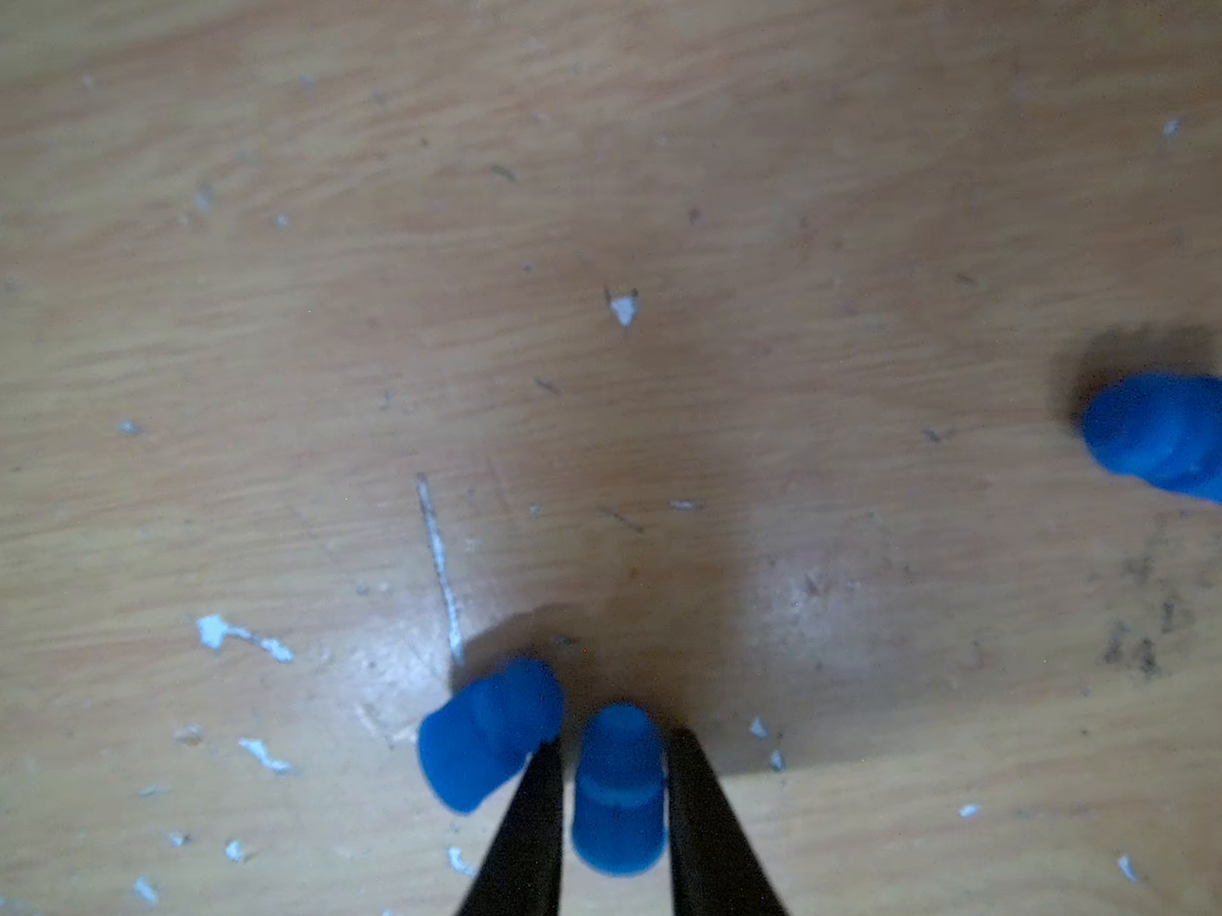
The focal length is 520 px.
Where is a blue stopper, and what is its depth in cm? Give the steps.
Pixel: (616, 790)
Opposite edges: (575, 790), (665, 790)
Apparent size = 665 - 575 = 90 px
Physical size ≈ 1.4 cm
Distance from the camera = focal length · physical size / apparent size = 520 · 1.4 / 90 = 8.1 cm
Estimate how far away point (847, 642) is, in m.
0.086
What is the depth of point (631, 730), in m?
0.085
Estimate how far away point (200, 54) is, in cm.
6.7
